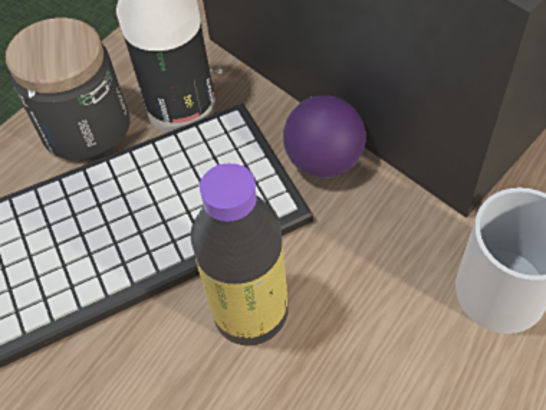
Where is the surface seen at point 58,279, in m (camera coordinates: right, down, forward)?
(-0.151, 0.052, 0.535)

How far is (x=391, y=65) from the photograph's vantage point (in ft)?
1.64

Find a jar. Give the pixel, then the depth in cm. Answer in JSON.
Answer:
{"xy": [68, 88], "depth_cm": 53.9}

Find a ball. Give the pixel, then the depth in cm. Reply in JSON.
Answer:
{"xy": [324, 137], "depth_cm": 53.7}

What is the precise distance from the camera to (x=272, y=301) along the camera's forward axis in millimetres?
473

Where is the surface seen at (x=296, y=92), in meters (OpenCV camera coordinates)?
(0.021, -0.099, 0.627)

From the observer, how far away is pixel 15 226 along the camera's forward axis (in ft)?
1.84

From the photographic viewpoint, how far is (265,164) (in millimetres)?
579

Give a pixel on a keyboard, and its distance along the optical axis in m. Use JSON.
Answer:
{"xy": [56, 255], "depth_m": 0.546}

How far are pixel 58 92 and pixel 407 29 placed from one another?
261 mm

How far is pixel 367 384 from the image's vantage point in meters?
0.49

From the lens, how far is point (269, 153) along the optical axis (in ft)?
1.93

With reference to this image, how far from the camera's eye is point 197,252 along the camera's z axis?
1.401 feet

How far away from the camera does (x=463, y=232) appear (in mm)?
553

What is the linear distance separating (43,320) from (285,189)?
0.19 metres
